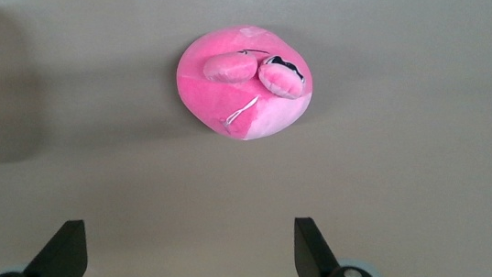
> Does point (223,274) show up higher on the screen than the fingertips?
no
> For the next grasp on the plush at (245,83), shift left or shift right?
right
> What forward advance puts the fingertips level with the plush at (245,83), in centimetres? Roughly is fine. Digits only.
26
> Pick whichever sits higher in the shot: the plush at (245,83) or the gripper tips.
the plush at (245,83)
